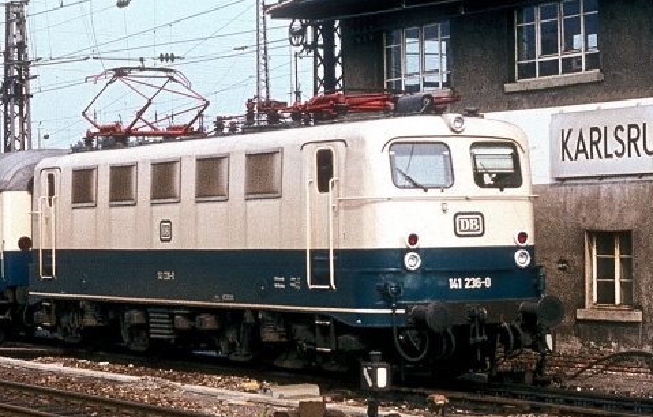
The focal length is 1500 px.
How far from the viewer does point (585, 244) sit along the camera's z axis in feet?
70.0

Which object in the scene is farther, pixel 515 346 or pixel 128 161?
pixel 128 161

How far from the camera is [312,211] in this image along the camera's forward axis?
18.1m

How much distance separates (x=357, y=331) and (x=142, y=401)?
2.72 metres

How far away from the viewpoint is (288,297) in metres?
18.5

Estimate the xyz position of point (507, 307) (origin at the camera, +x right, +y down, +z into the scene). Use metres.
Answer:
(2.16, 1.18, 17.84)

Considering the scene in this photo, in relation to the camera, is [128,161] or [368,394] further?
[128,161]

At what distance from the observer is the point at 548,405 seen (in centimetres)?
1623

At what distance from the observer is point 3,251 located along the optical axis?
25692 millimetres

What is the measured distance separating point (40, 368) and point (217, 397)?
4.98 metres

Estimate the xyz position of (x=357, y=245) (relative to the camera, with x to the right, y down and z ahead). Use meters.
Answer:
(0.36, 0.44, 17.40)

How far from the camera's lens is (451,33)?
2318 centimetres

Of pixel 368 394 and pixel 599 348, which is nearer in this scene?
pixel 368 394

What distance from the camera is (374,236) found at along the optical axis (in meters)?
17.3

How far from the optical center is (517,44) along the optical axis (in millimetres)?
22257

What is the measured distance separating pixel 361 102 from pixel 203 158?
8.59 feet

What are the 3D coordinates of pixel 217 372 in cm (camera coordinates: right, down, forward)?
(-149, 225, 2047)

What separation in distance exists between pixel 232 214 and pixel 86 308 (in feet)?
15.9

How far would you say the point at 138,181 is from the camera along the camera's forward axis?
2136 cm

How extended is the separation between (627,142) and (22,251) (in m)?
10.7

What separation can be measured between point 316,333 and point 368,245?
1.55m
